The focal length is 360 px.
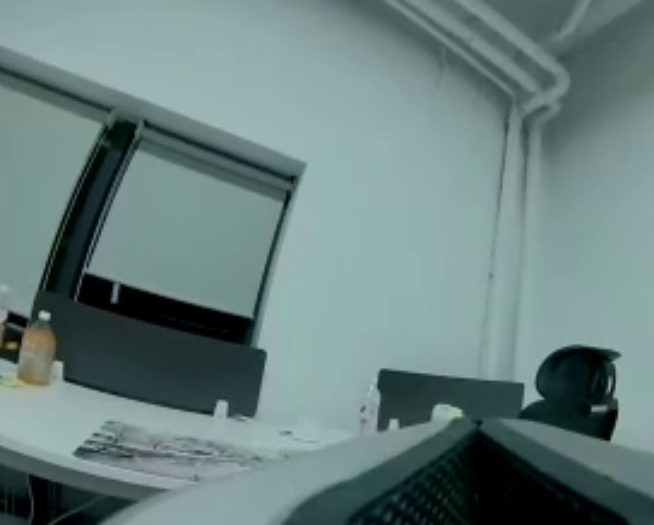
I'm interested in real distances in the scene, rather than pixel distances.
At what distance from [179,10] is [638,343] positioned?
253.7 centimetres

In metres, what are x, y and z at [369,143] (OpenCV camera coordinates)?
(0.180, -0.568, 1.703)

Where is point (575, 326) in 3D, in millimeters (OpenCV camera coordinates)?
(1201, 342, 1496)

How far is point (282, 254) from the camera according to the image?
4.945 ft

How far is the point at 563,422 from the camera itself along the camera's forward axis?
2.565 feet

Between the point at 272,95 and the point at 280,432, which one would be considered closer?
the point at 280,432

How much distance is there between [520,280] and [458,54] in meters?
1.481

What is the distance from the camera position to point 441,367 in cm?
165.1

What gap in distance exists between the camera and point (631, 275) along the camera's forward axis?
1.280 metres

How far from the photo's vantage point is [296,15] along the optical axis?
1.675m

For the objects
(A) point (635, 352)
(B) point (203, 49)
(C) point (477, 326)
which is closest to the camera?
(A) point (635, 352)

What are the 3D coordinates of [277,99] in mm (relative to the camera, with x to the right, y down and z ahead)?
(-245, -702, 1591)

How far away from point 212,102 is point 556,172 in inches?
75.14

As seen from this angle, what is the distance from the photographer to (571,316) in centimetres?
153.7

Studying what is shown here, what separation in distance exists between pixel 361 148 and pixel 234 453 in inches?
52.42

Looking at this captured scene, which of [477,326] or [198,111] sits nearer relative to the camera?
[198,111]

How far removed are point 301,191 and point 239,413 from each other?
880 millimetres

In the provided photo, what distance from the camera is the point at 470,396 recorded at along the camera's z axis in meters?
1.516

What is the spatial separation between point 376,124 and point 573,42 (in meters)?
1.770

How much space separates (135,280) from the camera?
1.502 metres

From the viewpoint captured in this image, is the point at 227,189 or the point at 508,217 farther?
the point at 508,217

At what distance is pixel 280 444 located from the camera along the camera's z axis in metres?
1.085

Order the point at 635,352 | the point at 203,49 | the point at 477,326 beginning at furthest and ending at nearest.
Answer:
1. the point at 477,326
2. the point at 203,49
3. the point at 635,352
